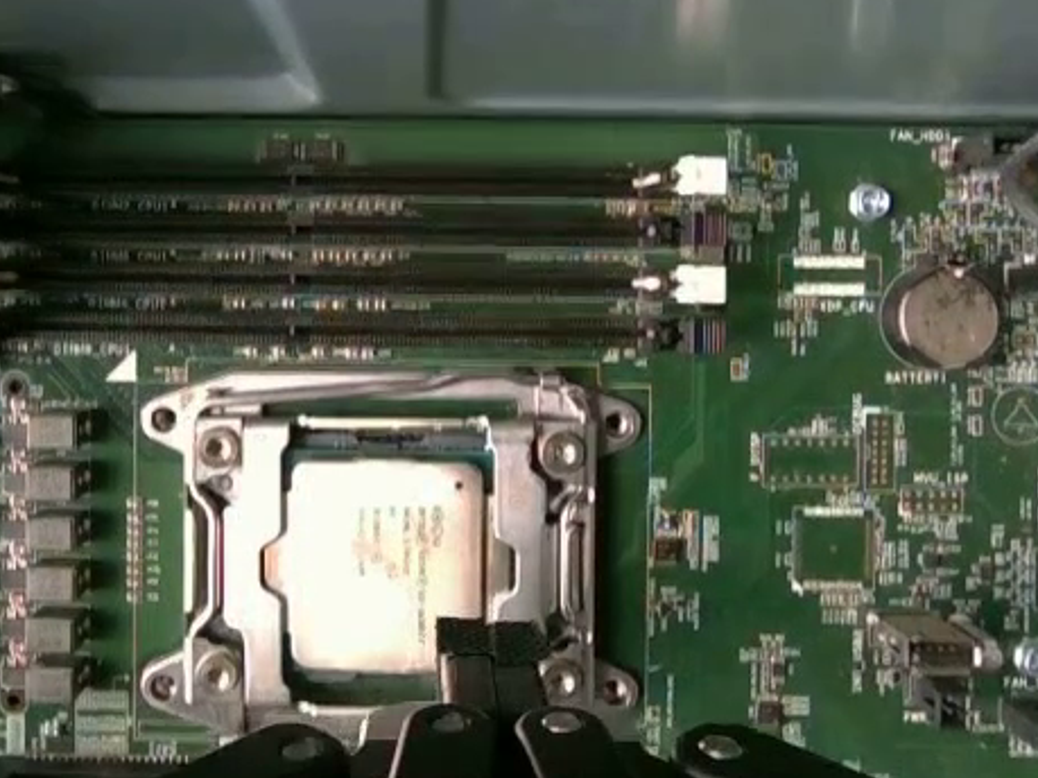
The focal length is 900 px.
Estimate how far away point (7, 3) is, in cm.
12.9
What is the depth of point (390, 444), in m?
0.183
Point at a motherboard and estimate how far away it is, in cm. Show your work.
Position in the image: (123, 435)
Opposite edges: (398, 120), (398, 704)
Span in the image = 704 - 120 = 584 px
Actual span ~ 12.0 cm
Distance from the camera = focal length * actual span / span in the image = 900 * 12.0 / 584 = 18.5 cm
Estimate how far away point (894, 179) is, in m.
0.186
